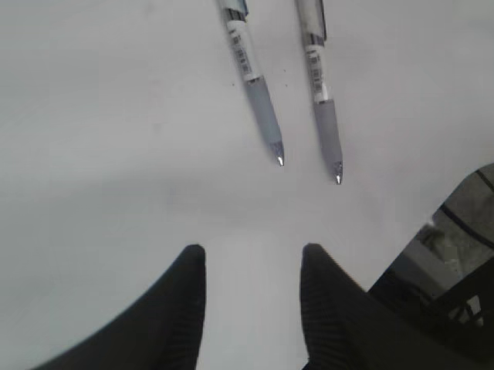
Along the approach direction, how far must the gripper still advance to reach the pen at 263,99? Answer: 12.2 cm
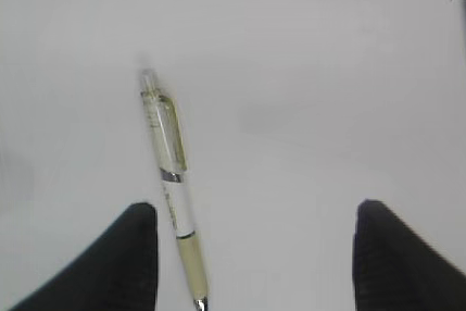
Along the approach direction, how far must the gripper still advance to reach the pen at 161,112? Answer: 16.5 cm
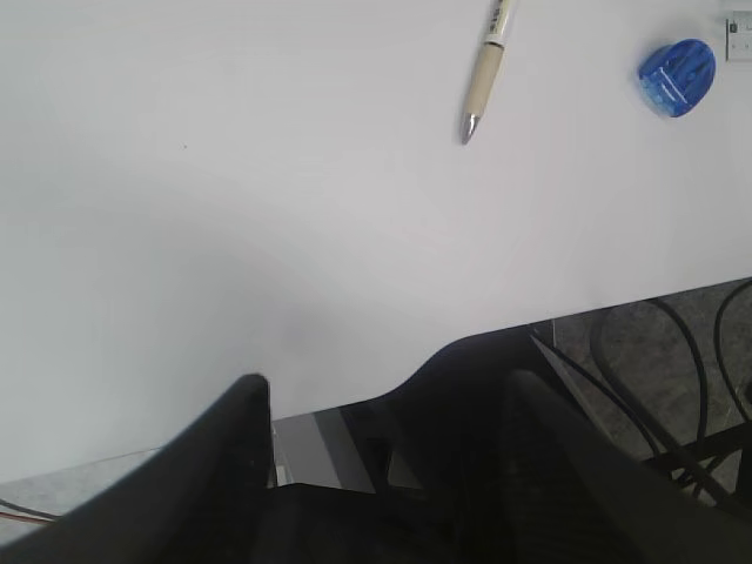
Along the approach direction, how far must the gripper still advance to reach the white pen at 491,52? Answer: 23.4 cm
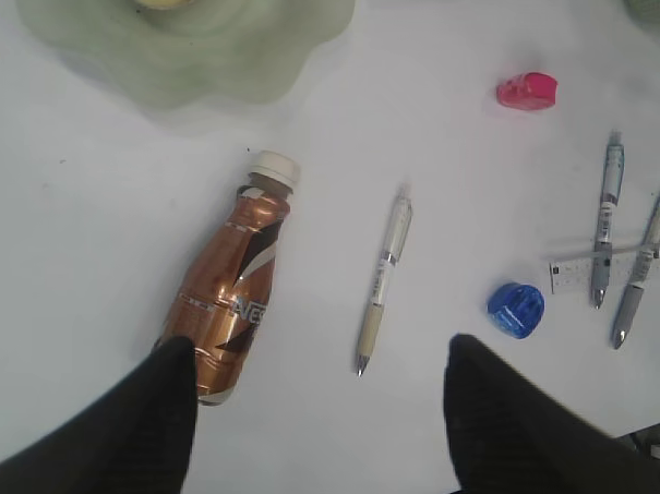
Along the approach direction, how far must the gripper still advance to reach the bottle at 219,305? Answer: 18.7 cm
